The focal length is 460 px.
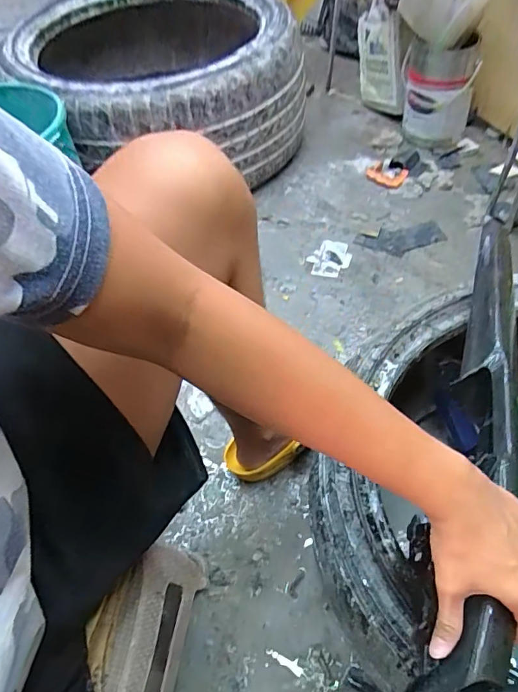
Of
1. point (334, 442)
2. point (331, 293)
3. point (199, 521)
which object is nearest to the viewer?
point (334, 442)

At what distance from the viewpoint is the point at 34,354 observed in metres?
0.364

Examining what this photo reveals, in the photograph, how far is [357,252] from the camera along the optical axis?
1.043 meters

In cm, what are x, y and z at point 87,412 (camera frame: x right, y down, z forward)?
(-13.0, 5.6, 37.7)

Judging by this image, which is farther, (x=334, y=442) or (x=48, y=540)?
(x=48, y=540)

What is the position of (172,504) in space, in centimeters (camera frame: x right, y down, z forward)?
(-7.8, 14.7, 41.3)

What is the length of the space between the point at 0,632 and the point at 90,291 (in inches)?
8.05

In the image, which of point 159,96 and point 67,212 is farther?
point 159,96

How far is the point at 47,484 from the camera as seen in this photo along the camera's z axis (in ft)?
1.214

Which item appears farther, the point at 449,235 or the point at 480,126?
the point at 480,126

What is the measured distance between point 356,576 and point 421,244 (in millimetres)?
799

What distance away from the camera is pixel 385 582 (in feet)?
1.228

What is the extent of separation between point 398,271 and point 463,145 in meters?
0.481

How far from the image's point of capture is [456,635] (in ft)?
0.941

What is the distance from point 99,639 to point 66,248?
1.233ft

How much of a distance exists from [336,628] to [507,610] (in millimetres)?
325

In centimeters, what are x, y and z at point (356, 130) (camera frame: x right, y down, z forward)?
(27.5, -55.2, 134.3)

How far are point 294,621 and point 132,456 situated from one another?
35.7 cm

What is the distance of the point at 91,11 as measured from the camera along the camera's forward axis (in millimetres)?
1313

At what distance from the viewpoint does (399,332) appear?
56.8 centimetres

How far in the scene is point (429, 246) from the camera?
3.296 feet

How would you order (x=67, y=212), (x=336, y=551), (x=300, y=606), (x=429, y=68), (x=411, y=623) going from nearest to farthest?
1. (x=67, y=212)
2. (x=411, y=623)
3. (x=336, y=551)
4. (x=300, y=606)
5. (x=429, y=68)

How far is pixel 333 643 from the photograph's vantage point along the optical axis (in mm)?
530
